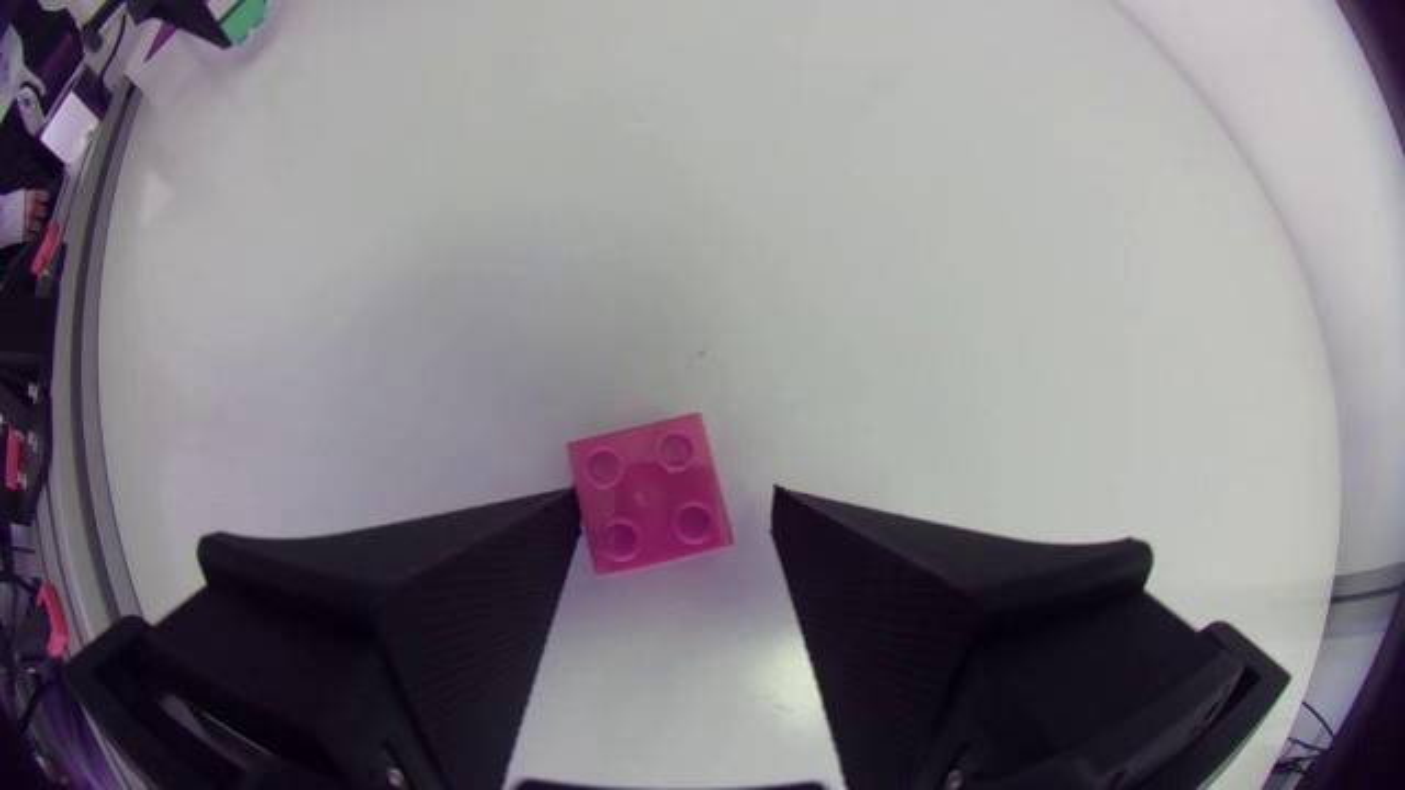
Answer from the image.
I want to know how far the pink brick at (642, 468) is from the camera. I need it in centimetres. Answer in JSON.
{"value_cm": 11.2}

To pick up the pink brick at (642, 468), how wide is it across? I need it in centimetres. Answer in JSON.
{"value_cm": 3.2}

